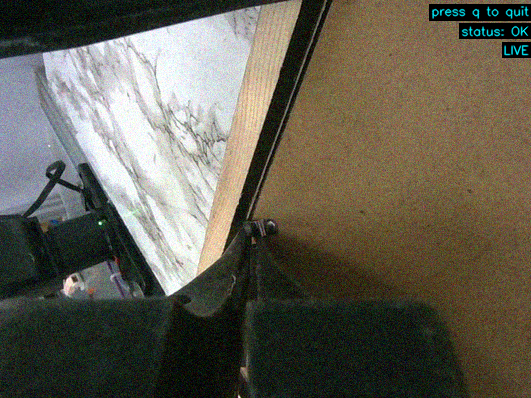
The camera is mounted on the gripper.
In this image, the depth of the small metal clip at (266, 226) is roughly 144 mm.
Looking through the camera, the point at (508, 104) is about 67 mm away.
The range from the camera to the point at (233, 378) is 71 mm.
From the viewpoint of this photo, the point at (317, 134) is 108 mm away.
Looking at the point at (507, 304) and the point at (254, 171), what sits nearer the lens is the point at (507, 304).
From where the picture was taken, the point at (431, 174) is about 84 mm away.
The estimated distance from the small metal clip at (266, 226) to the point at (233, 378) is 78 mm.
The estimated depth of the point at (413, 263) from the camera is 96 mm.
